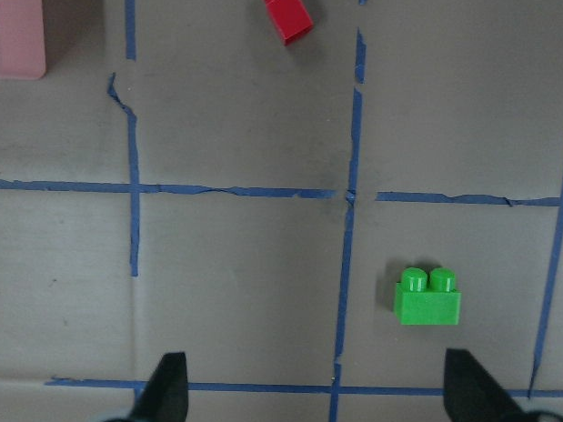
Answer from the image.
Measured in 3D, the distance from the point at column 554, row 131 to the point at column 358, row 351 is 13.0 inches.
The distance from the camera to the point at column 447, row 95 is 17.4 inches.
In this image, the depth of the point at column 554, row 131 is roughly 17.7 inches.
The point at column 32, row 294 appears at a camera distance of 19.3 inches.
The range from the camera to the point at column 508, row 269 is 19.0 inches.
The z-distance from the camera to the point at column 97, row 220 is 18.6 inches.
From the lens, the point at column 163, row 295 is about 19.3 inches away.
